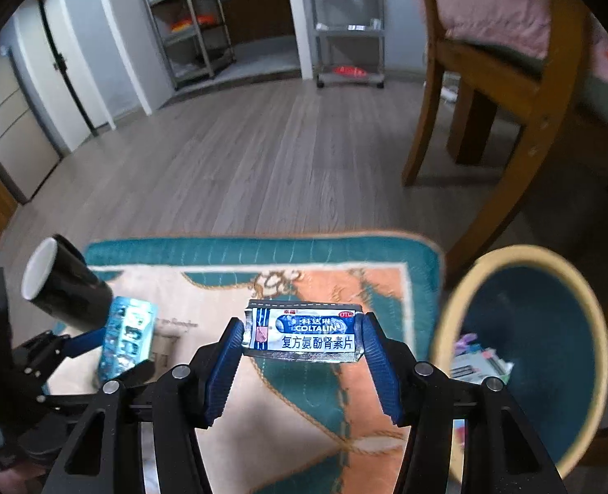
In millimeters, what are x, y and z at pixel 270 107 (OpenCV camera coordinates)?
(-151, -634, 1027)

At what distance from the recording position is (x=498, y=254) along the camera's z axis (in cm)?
19.9

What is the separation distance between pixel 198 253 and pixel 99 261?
0.627ft

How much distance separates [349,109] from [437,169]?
478 millimetres

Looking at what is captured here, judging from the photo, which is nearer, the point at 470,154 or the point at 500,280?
the point at 500,280

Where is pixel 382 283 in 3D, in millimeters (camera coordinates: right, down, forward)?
(74, 34, 229)

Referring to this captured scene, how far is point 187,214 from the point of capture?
2.215ft

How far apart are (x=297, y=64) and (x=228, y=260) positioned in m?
1.816

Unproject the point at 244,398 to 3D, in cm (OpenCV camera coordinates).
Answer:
(-5.3, 13.2, 19.0)

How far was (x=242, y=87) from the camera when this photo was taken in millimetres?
1299

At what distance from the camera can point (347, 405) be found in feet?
0.576

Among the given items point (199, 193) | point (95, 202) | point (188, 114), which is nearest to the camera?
point (199, 193)

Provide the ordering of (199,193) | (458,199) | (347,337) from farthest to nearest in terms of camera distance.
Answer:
(199,193)
(458,199)
(347,337)

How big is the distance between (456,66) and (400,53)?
44.59 inches

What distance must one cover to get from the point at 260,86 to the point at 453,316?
1507mm

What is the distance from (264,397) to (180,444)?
169 millimetres

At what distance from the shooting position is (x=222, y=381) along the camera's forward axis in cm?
7.7

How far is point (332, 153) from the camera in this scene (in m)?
0.751

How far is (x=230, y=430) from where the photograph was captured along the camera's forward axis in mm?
173

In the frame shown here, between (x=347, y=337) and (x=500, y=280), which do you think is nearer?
(x=347, y=337)

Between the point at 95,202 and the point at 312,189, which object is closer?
the point at 312,189

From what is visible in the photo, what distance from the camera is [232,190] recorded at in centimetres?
70.6

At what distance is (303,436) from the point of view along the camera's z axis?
16.5cm
